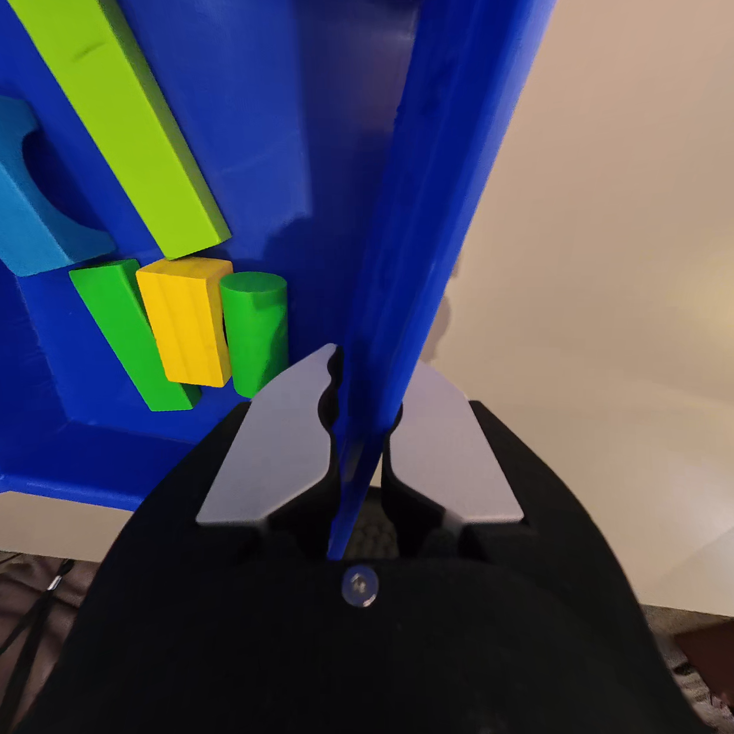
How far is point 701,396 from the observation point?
200mm

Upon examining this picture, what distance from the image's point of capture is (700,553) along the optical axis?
0.298m

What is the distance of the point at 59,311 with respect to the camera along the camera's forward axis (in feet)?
0.590

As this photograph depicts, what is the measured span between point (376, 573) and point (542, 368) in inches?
7.06

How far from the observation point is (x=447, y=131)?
0.234 feet

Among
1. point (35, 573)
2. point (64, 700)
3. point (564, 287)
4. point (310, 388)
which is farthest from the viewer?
point (35, 573)

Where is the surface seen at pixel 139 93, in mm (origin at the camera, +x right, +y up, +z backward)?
(-82, 98, -112)

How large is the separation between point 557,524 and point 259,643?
5.7cm

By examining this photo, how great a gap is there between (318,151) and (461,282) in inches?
3.57

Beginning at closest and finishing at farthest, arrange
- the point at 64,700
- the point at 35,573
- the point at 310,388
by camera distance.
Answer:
the point at 64,700
the point at 310,388
the point at 35,573

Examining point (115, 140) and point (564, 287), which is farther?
point (564, 287)

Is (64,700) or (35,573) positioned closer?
(64,700)

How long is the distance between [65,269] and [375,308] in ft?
0.580

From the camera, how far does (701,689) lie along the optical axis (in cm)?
235.4

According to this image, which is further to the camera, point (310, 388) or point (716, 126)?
point (716, 126)

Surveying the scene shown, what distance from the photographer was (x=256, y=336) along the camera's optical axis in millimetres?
149

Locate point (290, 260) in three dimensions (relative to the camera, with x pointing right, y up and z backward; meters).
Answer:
(-0.039, 0.054, -0.158)

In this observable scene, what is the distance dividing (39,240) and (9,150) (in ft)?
0.105

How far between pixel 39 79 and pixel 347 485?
20.3cm

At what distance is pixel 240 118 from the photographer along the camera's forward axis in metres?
0.129

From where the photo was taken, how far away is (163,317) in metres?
0.147

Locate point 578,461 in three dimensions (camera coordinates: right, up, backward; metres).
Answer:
(0.159, -0.071, -0.236)

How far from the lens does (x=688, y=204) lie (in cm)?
14.3
